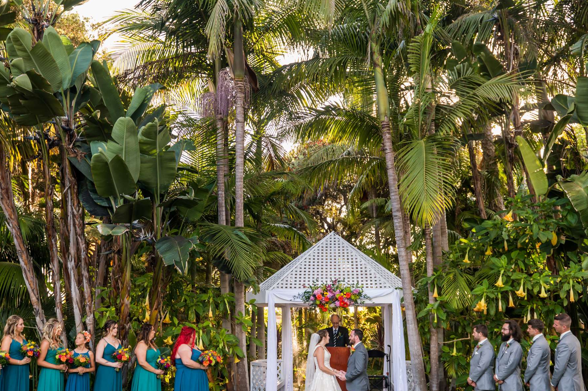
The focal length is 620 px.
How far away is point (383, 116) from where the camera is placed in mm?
10111

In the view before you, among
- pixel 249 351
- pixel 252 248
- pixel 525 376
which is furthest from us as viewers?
pixel 249 351

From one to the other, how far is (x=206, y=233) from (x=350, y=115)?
3.14m

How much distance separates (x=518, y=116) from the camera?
11.1m

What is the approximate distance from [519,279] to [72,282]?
20.9 feet

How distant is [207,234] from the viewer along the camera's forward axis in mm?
9774

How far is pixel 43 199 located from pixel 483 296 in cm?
967

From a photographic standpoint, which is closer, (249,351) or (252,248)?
(252,248)

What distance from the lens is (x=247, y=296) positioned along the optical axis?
34.8 feet

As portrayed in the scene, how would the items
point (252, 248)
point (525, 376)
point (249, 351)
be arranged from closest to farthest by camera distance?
point (525, 376)
point (252, 248)
point (249, 351)

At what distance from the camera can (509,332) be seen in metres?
8.48

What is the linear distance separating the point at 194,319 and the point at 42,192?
6.15m

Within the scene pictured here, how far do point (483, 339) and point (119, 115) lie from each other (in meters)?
6.06

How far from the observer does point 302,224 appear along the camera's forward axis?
18.5 meters

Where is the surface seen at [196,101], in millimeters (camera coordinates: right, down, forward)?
(-1966, -1897, 12474)

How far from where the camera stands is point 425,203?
898 centimetres

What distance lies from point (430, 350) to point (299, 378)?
8996 mm

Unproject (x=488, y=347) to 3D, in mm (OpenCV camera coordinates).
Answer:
(2658, 2082, 8631)

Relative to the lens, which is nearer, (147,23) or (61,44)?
(61,44)

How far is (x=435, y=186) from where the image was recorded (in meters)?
9.12

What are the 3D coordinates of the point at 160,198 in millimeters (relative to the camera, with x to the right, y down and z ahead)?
(-1968, 51, 9075)

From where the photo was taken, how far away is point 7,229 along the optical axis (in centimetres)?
952

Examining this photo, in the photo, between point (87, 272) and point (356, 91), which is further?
point (356, 91)
